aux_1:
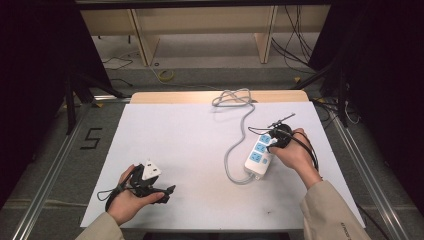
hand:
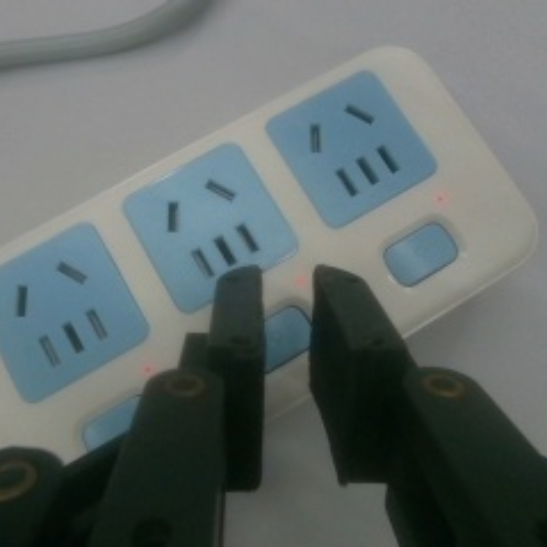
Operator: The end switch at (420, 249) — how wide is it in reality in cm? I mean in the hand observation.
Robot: 1.2cm
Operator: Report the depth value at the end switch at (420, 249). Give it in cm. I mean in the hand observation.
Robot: 12.4cm
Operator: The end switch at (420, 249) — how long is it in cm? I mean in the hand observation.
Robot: 1.8cm
